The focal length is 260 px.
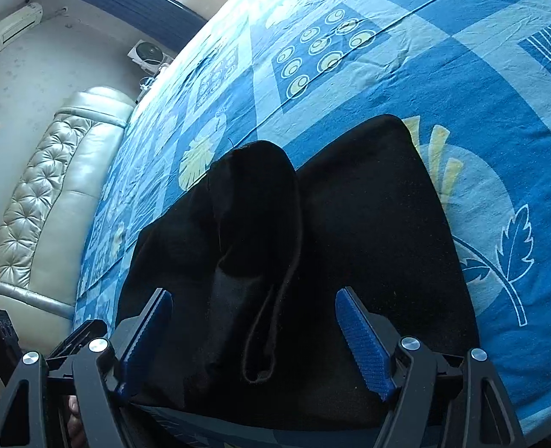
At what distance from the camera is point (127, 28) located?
1.990m

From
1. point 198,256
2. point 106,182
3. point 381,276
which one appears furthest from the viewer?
point 106,182

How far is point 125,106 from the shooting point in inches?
60.78

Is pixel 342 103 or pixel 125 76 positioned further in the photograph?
pixel 125 76

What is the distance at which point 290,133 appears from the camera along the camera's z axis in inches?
9.40

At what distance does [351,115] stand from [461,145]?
0.309 ft

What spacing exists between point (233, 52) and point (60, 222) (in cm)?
116.9

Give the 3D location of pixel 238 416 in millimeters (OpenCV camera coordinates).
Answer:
(-21, 124, 134)

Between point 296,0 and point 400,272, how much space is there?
0.529 m

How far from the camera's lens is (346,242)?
0.408 ft

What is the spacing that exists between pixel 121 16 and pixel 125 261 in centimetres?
298.0

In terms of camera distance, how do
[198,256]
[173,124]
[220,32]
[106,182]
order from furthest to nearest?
[106,182] > [220,32] > [173,124] > [198,256]

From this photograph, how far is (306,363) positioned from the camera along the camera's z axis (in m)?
0.121

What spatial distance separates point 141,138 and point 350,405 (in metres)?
1.078

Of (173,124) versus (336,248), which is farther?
(173,124)

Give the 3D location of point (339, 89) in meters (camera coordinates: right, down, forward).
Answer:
(0.060, -0.121, 0.210)

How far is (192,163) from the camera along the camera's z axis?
38.5 cm

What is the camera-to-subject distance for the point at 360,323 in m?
0.088

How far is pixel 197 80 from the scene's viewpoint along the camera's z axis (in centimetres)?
61.1

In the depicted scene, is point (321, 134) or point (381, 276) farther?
point (321, 134)

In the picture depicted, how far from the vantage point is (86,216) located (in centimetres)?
109.6

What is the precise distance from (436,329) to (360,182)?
79mm

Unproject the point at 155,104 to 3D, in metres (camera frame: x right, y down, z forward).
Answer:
(-0.540, -0.548, 1.014)
